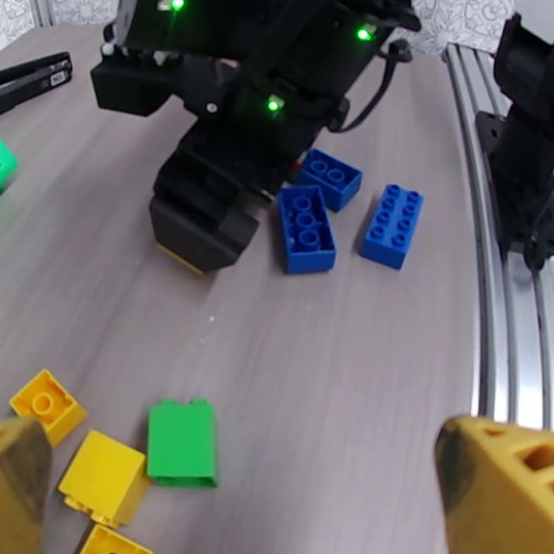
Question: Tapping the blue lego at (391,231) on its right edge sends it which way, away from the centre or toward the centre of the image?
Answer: toward the centre

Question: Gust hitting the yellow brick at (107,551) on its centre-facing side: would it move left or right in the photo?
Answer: left

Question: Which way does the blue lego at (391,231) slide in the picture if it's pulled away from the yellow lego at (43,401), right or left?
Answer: right

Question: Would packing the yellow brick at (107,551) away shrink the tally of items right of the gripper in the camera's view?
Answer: no

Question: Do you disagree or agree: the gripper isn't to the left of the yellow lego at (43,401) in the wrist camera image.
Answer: agree

